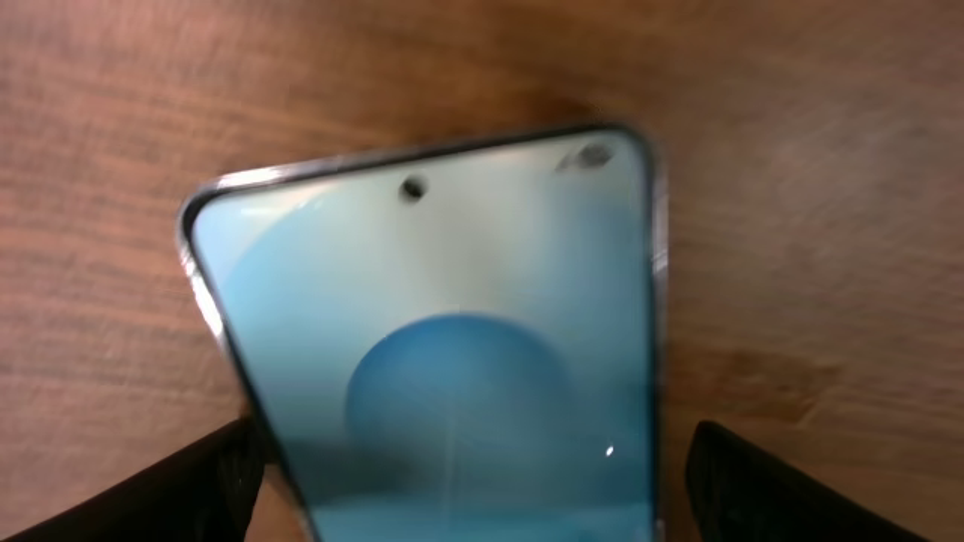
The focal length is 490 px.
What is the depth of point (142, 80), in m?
0.066
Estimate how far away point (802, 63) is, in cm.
7.3
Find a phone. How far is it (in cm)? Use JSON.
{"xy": [424, 280], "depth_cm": 7.6}
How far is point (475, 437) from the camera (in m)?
0.089
